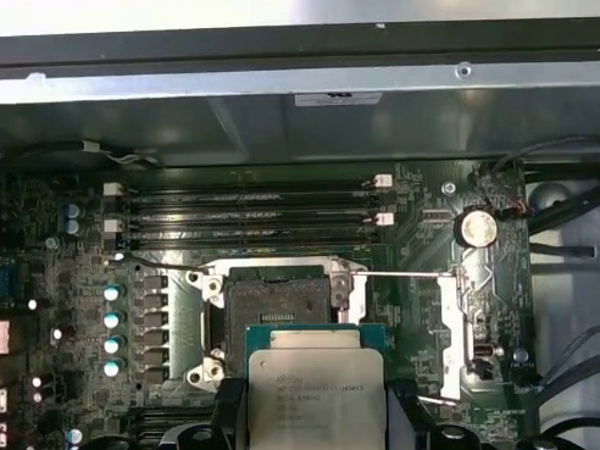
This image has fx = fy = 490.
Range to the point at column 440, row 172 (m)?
0.277 metres

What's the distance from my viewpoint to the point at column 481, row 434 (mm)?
269 millimetres

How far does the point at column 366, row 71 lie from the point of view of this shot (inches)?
5.1 inches

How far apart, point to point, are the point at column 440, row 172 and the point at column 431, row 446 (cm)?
19.2 centimetres

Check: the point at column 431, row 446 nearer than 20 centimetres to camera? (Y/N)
Y

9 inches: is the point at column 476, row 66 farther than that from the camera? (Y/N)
N

